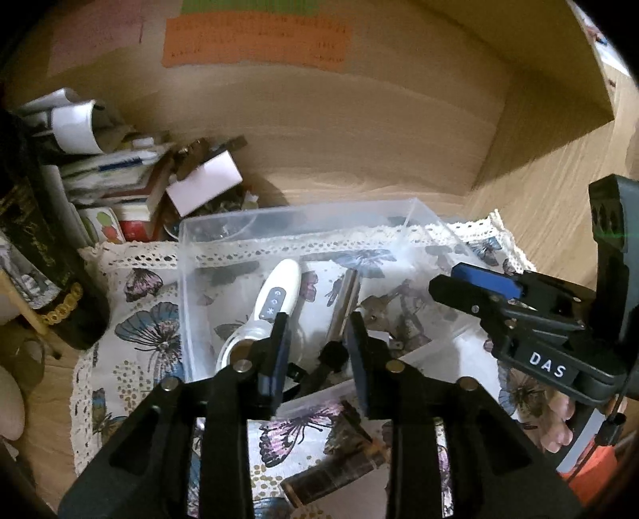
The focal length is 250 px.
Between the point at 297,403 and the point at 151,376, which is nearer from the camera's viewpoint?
the point at 297,403

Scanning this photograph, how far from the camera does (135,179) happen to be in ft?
0.45

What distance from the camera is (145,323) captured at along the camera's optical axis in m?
0.17

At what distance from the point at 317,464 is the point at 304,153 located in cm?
32.2

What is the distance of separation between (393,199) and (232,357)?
342 millimetres

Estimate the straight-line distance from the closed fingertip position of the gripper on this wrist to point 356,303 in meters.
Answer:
0.11

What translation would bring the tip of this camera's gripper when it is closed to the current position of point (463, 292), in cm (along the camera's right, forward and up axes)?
(8.9, 0.1, 1.3)

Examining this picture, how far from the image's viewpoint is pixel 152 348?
0.515 feet

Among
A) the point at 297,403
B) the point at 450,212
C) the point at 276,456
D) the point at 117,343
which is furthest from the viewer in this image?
the point at 450,212

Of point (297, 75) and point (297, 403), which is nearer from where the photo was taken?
point (297, 403)

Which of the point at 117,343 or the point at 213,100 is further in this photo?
the point at 213,100

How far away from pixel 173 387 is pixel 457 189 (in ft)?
1.63

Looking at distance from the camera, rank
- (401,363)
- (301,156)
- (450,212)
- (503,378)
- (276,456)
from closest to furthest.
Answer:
(401,363) → (276,456) → (503,378) → (301,156) → (450,212)

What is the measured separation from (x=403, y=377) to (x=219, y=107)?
0.29m

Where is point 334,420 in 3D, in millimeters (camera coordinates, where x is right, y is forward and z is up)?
(11, 152, -120)

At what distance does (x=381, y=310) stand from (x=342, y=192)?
188 millimetres

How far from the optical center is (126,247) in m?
0.17

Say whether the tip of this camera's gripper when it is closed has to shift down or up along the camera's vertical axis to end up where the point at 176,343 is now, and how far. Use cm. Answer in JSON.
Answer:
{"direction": "down", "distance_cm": 3.5}

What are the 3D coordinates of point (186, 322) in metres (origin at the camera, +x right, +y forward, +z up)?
(-0.073, 0.117, -0.035)

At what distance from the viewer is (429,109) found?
11.10 inches

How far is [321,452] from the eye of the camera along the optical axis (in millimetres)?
132

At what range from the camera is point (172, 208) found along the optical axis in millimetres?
211

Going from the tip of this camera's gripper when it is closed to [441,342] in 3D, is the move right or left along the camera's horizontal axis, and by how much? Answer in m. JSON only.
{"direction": "right", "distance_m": 0.082}

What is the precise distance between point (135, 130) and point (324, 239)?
0.852 feet

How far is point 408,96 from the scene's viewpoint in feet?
0.86

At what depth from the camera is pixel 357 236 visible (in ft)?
0.99

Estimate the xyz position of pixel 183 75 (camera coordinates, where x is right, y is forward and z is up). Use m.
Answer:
(-0.144, 0.175, 0.193)
